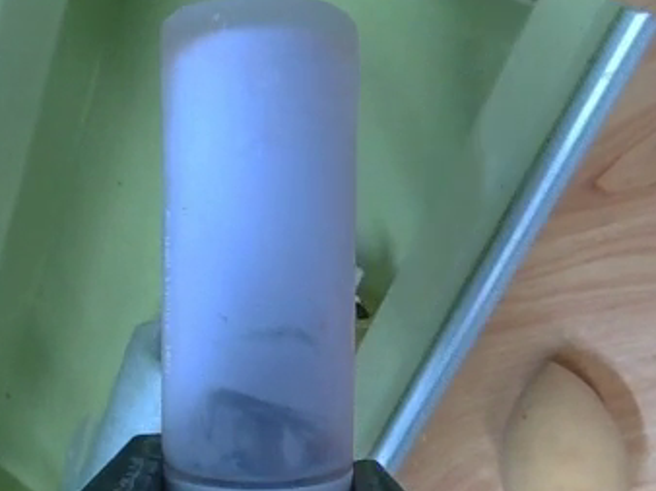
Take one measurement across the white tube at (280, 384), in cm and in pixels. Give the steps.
Physical size: about 2.9 cm
Endpoints: (162, 384), (354, 384)
Size in pixels = 354 - 162 = 192 px
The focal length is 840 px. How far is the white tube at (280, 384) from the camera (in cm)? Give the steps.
Depth = focal length * physical size / size in pixels = 840 * 2.9 / 192 = 12.7 cm
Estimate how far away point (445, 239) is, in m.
0.164
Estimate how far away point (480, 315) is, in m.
0.171
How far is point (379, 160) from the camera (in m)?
0.228
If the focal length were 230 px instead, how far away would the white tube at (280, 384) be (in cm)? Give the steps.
Depth = focal length * physical size / size in pixels = 230 * 2.9 / 192 = 3.5 cm
